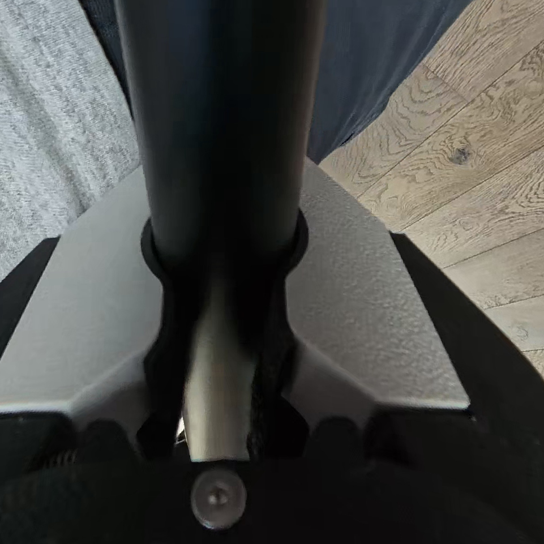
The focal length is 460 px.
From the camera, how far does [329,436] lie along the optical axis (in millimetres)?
66

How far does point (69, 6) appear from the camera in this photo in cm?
11.0

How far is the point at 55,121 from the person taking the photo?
4.66 inches

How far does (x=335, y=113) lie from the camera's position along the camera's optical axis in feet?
0.566

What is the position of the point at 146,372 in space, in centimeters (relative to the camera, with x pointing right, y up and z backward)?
(-2.0, -1.4, -7.3)

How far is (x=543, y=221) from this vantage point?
1121 millimetres

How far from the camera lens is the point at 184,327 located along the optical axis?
0.097 m

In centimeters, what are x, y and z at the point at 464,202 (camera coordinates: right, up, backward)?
(49.4, 19.8, -123.0)

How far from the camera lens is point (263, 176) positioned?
6.8 cm

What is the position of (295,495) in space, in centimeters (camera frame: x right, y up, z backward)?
(0.2, -2.3, -5.7)

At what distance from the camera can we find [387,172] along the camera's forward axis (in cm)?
133.2

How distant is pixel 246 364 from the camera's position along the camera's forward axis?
104 mm
